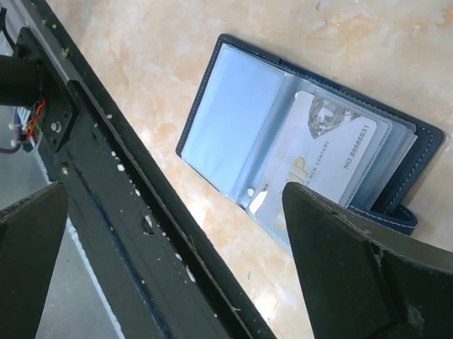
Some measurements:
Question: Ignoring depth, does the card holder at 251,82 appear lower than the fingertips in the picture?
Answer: no

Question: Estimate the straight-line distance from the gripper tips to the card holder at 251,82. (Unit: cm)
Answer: ~12.4 centimetres

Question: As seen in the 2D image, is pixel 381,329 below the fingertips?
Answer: yes

